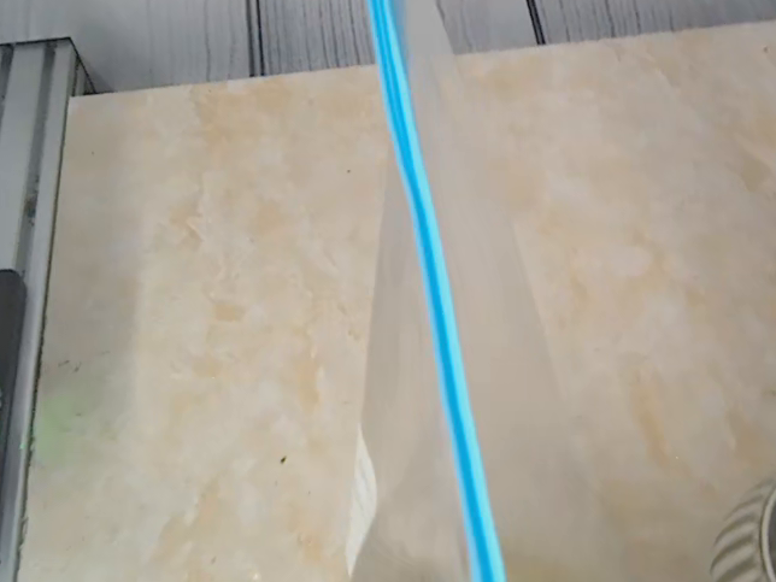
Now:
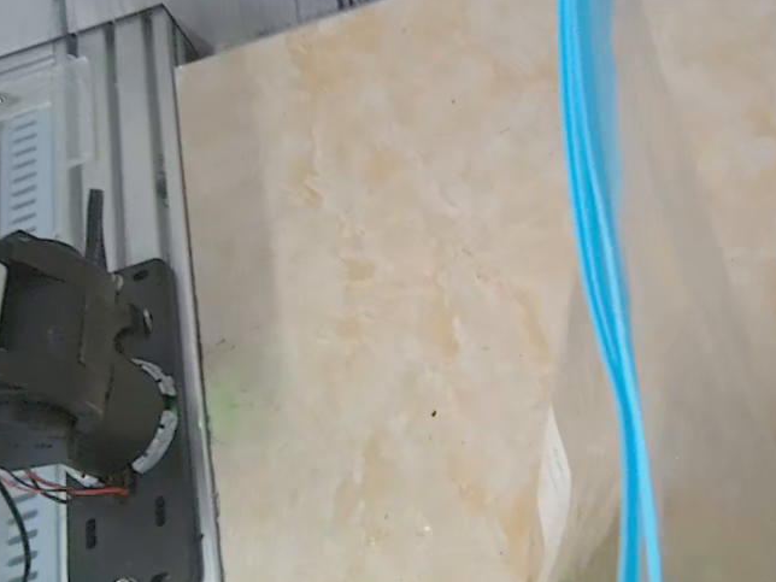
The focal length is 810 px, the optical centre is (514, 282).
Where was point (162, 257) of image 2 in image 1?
[15, 269]
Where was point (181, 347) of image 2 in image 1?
[17, 361]
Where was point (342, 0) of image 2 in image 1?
[255, 70]
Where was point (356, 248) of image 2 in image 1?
[227, 290]
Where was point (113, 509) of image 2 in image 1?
out of view
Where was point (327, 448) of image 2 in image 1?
[159, 484]
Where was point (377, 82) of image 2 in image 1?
[277, 142]
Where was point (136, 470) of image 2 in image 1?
out of view
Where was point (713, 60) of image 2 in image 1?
[597, 174]
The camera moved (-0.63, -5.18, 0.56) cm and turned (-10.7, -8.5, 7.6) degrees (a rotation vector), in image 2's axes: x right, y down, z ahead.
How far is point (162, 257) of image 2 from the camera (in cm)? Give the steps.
Same point in image 1: (15, 269)
Lens distortion: small
With the camera's turn undone = (15, 269) rotated by (10.7, 8.5, -7.6) degrees = (156, 178)
Shift in y = 178 - 257 = -79 px
Pixels from centre = 178 - 282 = -104 px
Depth = (focal length * move down - pixels from centre * move ahead) / shift = (810 * (-5.18) - (-104) * 0.56) / (-79) = (-4195.8 - (-58.24)) / (-79) = -4137.56 / (-79) = 52.4 cm
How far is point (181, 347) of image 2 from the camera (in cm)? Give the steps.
Same point in image 1: (17, 361)
Lens distortion: small
With the camera's turn undone = (17, 361) rotated by (10.7, 8.5, -7.6) degrees = (176, 262)
Shift in y = 262 - 347 = -85 px
Pixels from centre = 262 - 282 = -20 px
Depth = (focal length * move down - pixels from centre * move ahead) / shift = (810 * (-5.18) - (-20) * 0.56) / (-85) = (-4195.8 - (-11.2)) / (-85) = -4184.6 / (-85) = 49.2 cm
